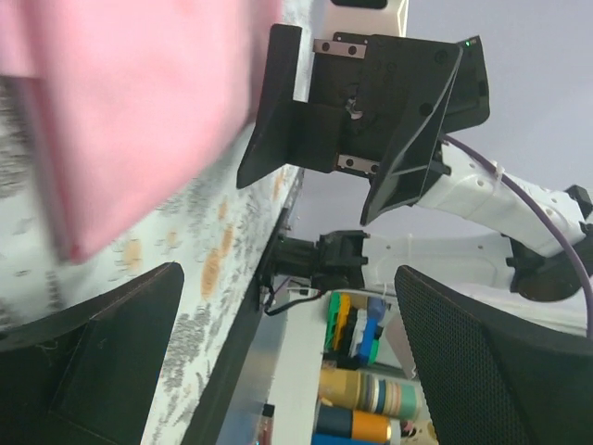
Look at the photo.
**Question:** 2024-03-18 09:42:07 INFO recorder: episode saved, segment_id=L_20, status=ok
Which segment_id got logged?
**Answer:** L_20

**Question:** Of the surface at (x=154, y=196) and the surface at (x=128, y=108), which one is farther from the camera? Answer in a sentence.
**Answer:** My answer is the surface at (x=154, y=196).

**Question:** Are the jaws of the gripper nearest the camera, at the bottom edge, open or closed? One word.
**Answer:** Open

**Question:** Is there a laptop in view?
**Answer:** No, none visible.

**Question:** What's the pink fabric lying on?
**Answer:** a light patterned surface

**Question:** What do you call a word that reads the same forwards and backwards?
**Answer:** It's called a palindrome.

